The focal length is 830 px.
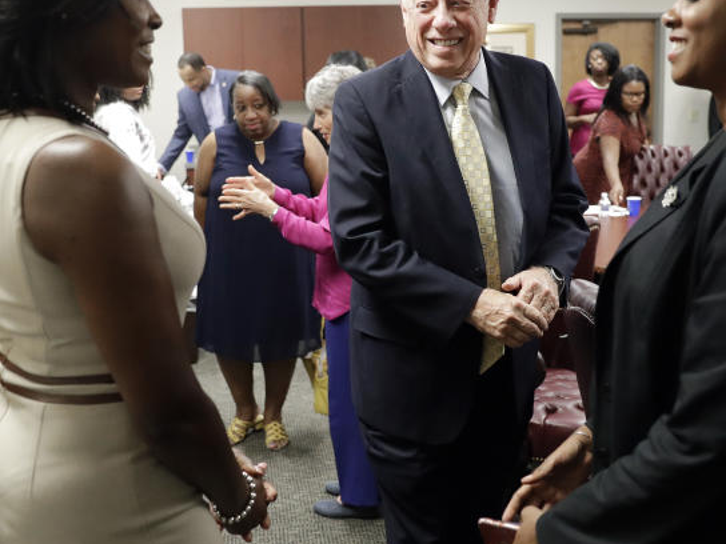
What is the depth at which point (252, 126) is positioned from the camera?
3326 millimetres

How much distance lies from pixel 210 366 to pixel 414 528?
318 centimetres

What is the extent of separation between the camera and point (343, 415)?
2805 mm

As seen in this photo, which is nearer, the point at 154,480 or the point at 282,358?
the point at 154,480

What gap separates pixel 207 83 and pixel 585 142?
2.87 metres

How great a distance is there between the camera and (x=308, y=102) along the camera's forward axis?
128 inches

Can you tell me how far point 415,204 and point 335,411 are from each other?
1316mm

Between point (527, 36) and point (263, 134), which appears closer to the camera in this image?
point (263, 134)

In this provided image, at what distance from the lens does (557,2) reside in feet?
29.6

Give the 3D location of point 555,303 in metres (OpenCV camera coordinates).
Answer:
(0.39, 0.06, 1.69)

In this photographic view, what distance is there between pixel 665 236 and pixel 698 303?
110 millimetres

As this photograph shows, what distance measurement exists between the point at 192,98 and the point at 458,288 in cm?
506

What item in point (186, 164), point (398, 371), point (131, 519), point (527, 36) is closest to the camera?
point (131, 519)

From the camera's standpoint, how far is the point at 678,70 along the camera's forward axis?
1145mm

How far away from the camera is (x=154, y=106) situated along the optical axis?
8.41m

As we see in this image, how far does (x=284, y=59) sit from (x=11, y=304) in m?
7.46

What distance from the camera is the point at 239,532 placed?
1.13m

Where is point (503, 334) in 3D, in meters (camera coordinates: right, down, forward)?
(0.27, 0.12, 1.59)

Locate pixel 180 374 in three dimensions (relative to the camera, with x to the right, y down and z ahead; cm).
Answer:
(-21, 12, 95)

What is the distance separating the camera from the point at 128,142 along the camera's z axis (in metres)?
3.50

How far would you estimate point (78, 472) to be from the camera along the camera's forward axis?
965 millimetres

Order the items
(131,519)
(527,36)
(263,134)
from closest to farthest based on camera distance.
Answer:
(131,519), (263,134), (527,36)
